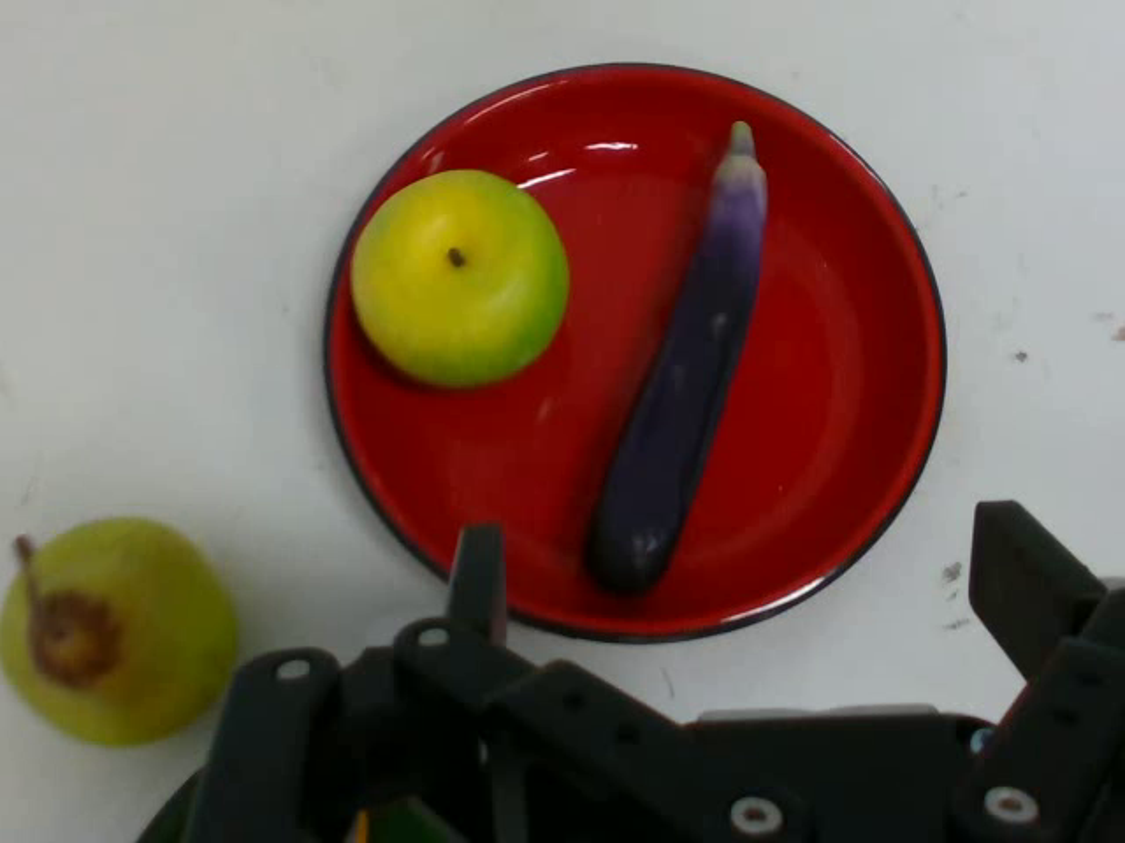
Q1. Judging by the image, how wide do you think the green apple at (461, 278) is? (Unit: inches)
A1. around 3.2 inches

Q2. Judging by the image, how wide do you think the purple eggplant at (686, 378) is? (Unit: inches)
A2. around 1.2 inches

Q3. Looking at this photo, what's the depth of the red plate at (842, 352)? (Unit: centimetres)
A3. around 44.2 centimetres

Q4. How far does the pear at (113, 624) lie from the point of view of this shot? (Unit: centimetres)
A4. around 32.6 centimetres

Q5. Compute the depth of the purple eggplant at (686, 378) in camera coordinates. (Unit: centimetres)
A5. around 40.0 centimetres

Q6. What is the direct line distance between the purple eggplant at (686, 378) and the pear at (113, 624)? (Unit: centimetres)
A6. around 21.2 centimetres

